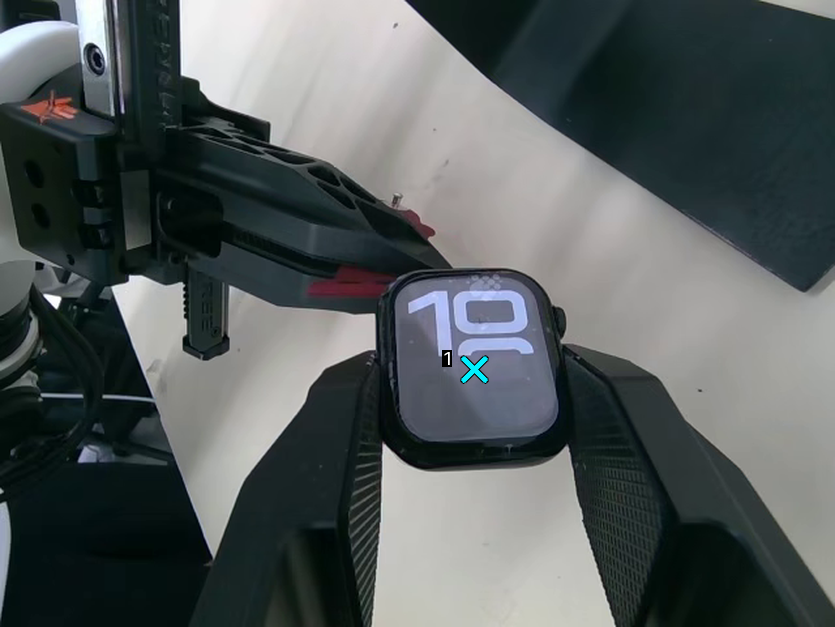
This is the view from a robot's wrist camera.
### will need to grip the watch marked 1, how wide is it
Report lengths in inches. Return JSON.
{"answer_in": 1.3}

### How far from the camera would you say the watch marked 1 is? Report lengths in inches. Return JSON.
{"answer_in": 3.6}

